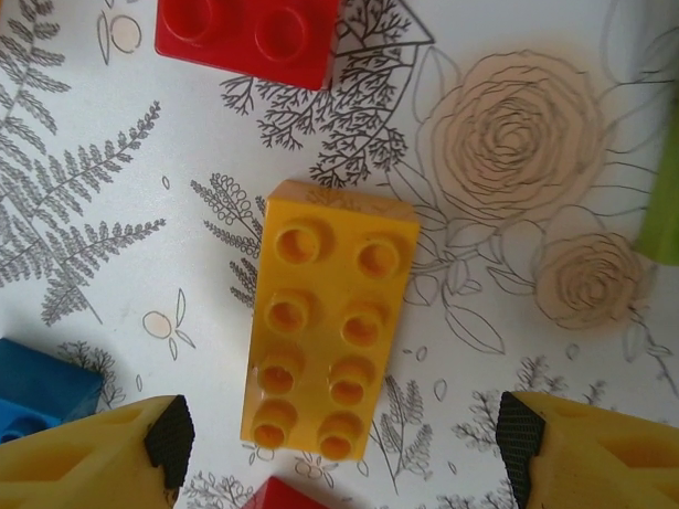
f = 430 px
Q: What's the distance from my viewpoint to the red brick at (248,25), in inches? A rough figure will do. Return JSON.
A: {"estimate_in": 3}
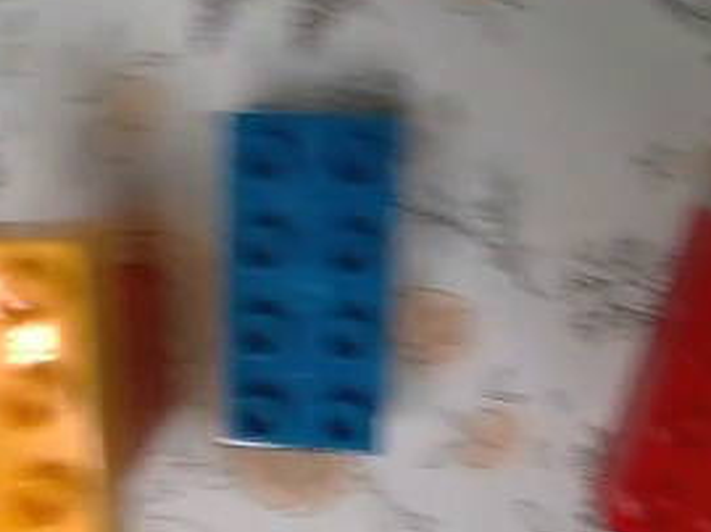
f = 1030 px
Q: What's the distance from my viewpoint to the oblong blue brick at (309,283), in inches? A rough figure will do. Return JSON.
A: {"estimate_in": 7}
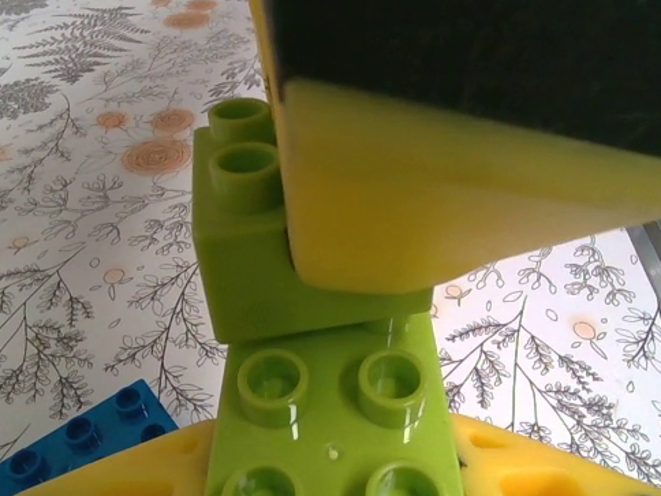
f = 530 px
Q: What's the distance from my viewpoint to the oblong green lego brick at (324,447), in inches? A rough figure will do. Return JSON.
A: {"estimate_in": 3}
